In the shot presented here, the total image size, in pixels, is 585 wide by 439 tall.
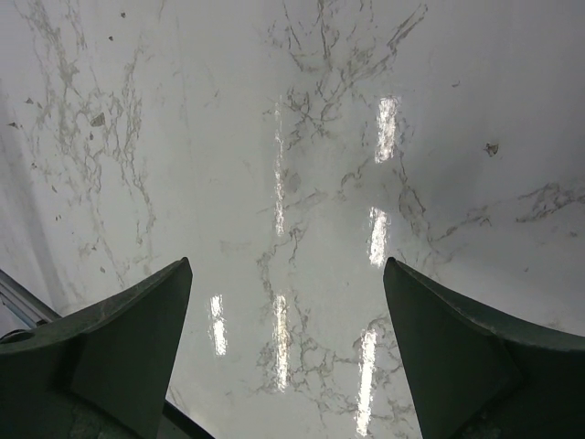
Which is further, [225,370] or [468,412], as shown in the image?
[225,370]

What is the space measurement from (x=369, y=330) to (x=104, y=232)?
277mm

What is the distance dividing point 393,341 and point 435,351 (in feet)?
0.312

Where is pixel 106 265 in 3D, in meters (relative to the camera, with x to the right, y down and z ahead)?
(-0.192, 0.047, 0.370)

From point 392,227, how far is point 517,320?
0.281 feet

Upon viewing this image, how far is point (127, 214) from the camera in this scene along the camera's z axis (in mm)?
311

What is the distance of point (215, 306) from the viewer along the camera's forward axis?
0.276 m

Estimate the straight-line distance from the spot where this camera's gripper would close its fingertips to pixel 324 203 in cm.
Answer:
5.1

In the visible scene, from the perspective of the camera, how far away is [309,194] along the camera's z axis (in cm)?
19.0

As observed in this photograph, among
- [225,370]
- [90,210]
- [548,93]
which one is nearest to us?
[548,93]

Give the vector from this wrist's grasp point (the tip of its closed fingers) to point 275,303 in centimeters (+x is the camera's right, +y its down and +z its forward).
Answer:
(-0.8, 3.3, 8.4)

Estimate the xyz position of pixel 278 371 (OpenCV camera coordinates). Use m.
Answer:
(-0.009, 0.109, 0.255)

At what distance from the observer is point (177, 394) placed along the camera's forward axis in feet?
1.216

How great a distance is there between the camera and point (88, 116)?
29.7 cm

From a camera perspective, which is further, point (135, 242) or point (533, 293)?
point (135, 242)

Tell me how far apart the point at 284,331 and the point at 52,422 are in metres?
0.179

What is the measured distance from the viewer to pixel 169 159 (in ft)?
0.823

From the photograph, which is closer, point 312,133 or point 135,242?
point 312,133

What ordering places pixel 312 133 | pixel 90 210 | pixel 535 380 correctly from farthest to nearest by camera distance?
pixel 90 210 > pixel 312 133 > pixel 535 380

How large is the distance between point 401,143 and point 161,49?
163mm

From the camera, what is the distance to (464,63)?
0.130m

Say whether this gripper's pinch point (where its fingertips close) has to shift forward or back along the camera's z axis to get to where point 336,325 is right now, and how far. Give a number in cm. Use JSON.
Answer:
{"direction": "forward", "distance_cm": 5.9}

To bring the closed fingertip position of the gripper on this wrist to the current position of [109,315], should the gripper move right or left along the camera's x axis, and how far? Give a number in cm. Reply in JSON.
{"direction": "left", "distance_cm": 4.4}

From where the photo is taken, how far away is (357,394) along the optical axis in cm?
21.6

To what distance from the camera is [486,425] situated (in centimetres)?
7.4

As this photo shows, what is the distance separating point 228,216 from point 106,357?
0.155m

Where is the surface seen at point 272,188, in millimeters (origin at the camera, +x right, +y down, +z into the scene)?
(-10, -18, 203)
